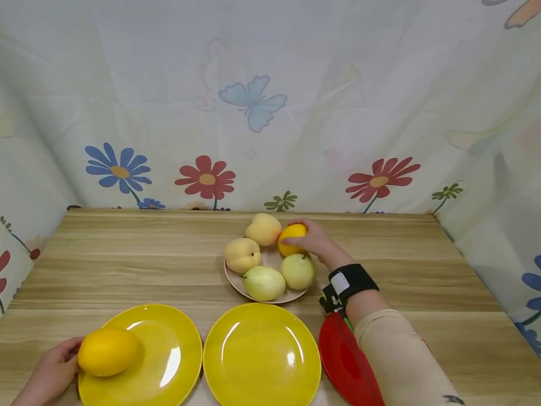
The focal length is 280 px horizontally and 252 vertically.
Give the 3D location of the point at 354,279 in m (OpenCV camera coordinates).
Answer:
(0.133, 0.136, 0.464)

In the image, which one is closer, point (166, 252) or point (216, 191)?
point (166, 252)

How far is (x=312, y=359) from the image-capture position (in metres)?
0.476

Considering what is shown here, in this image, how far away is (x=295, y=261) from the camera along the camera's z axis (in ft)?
1.806

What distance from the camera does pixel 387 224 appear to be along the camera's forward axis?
0.782 meters

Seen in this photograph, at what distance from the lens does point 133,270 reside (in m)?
0.586

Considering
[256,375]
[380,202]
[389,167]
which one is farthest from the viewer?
[380,202]

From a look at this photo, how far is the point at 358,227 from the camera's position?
0.750 meters

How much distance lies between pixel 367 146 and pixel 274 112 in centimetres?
22.3

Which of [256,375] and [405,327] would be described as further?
[256,375]

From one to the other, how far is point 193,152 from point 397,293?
556 mm

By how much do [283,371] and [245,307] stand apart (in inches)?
4.95

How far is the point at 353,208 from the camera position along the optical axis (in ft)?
2.595

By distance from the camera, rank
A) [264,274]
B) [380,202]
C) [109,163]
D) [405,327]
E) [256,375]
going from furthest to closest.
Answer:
[380,202] > [109,163] > [264,274] > [256,375] > [405,327]

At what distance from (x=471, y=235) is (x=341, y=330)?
437mm

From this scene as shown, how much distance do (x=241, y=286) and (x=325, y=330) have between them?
0.179 m

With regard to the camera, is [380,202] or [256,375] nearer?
[256,375]

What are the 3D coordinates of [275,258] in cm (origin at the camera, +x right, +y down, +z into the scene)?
(1.0, 14.5, 65.7)

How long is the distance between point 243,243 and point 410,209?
50.1 cm

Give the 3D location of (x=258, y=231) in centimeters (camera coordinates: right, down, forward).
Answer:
(-2.7, 7.0, 61.4)

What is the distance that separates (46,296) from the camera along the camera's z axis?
0.519 m

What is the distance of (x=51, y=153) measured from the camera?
0.578 m

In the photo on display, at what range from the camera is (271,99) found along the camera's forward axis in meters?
0.517
